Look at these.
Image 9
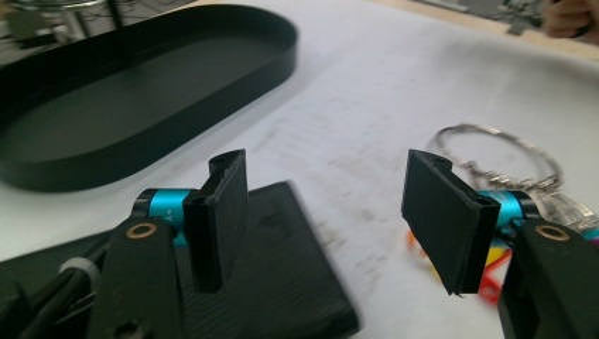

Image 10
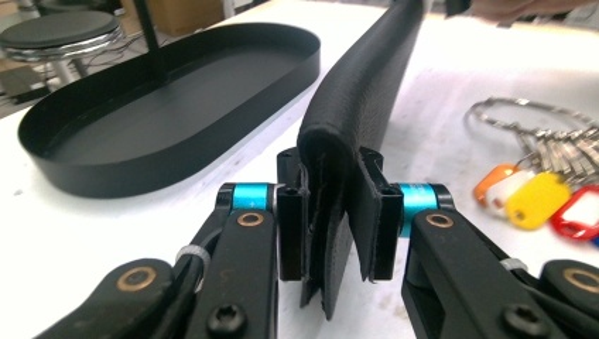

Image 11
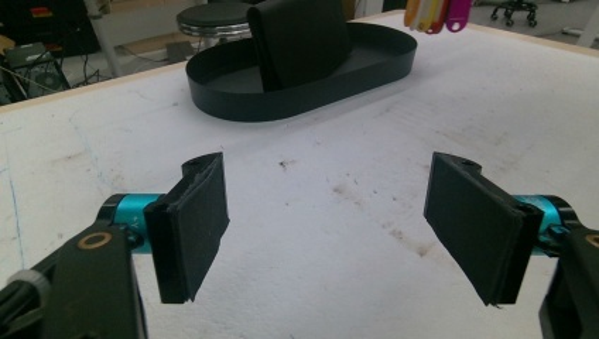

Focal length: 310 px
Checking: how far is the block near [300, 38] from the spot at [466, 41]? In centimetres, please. 32.6 centimetres
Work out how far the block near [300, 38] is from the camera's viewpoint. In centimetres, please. 31.5 centimetres
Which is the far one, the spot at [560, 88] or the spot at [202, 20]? The spot at [202, 20]
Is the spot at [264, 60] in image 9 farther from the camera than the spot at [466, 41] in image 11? Nope
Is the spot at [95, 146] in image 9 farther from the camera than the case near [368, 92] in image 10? Yep
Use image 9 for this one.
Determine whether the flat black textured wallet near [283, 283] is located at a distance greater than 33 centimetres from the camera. Nope
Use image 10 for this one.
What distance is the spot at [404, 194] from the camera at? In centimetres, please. 8.3 centimetres
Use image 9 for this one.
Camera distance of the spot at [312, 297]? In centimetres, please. 14.6 centimetres
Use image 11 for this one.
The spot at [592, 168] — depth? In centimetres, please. 24.0 centimetres
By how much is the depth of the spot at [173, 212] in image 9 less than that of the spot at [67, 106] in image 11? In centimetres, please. 24.4 centimetres
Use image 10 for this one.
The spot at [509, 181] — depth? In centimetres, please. 19.4 centimetres
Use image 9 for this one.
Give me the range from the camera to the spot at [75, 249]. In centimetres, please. 16.4 centimetres
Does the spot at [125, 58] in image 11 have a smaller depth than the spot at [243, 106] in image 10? Nope
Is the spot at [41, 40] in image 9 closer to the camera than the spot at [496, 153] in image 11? Nope
